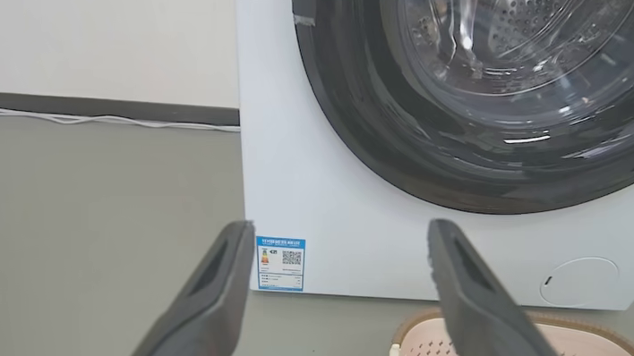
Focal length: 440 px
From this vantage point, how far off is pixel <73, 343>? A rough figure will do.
66 cm.
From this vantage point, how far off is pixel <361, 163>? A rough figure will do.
56 cm.
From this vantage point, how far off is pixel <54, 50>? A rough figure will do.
124 cm.
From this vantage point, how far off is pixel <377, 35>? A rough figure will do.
46 cm.
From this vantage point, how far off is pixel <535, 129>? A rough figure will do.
52 cm.
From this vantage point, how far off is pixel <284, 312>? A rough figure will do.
71 cm.
